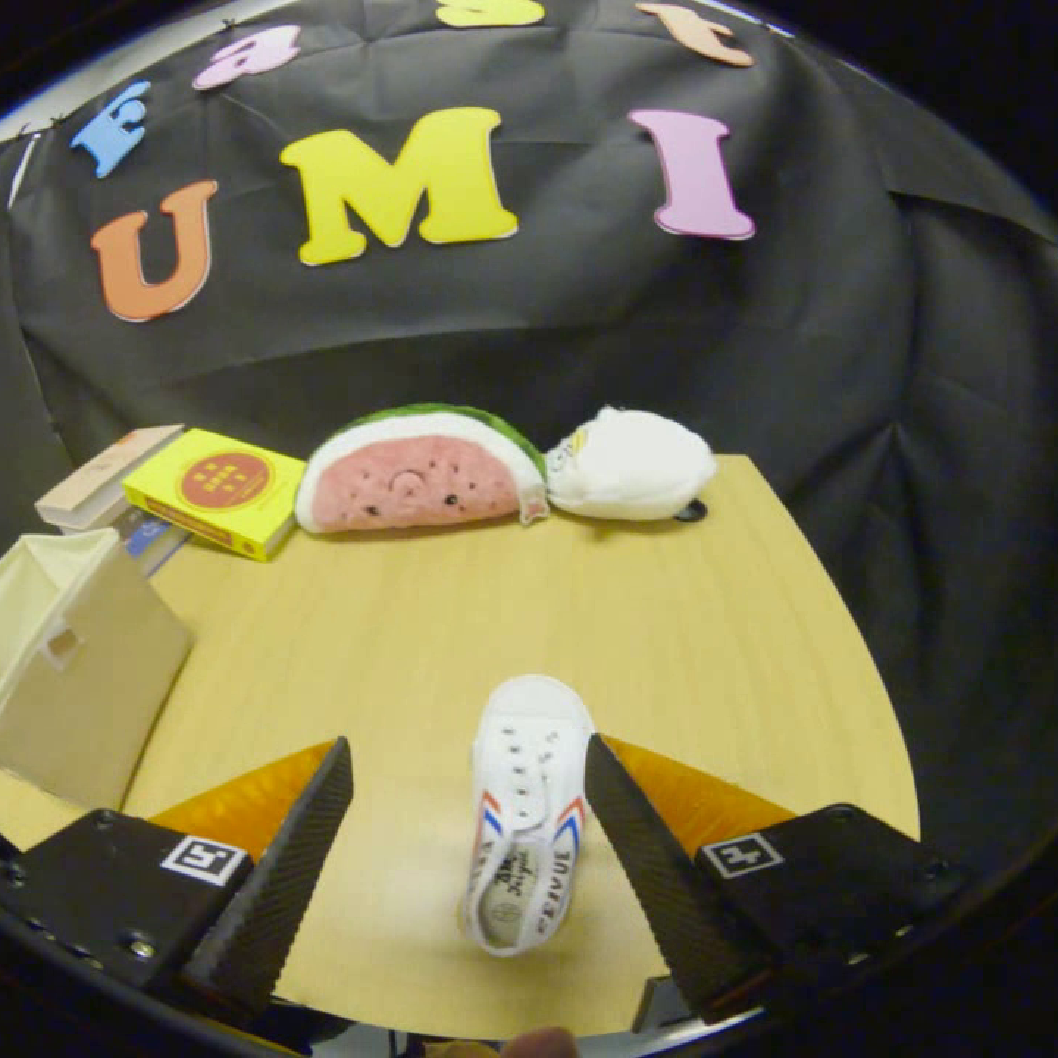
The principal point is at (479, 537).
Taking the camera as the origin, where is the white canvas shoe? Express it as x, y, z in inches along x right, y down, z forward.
(1.3, 5.2, 10.7)
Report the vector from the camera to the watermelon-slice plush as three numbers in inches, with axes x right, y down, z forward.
(-2.1, -3.5, 19.7)
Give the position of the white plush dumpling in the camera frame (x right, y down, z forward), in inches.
(5.8, -3.0, 18.3)
